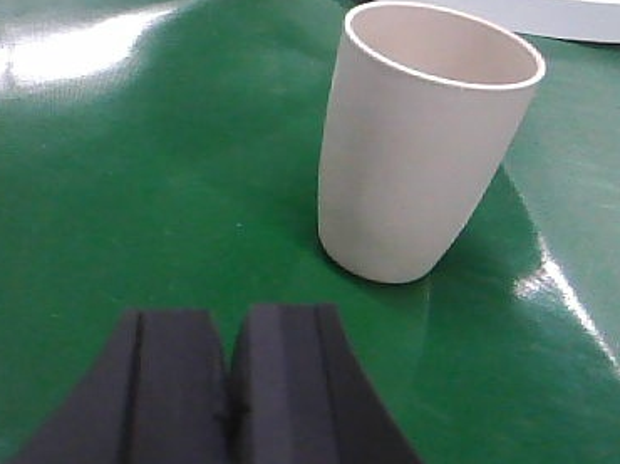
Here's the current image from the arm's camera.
- depth to the tapered cream plastic cup @ <431, 138> (mm): 302
- range to pixel <176, 411> (mm): 92
- pixel <511, 148> vs pixel <386, 263> closest: pixel <386, 263>
- nearer to lens (pixel <315, 240> / pixel <367, 86>): pixel <367, 86>
- pixel <89, 367> camera depth (mm): 99
- pixel <9, 114> depth (mm): 406
